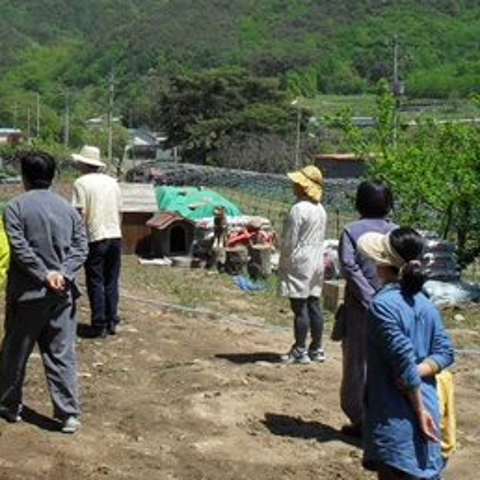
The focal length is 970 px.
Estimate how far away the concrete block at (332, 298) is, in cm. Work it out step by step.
Edge pixels: (333, 280), (333, 313)
Real size ≈ 38.8 cm
Size in the image = 313 − 280 = 33 px
Depth = focal length × real size ÷ size in the image = 970 × 38.8 ÷ 33 = 1140.5 cm
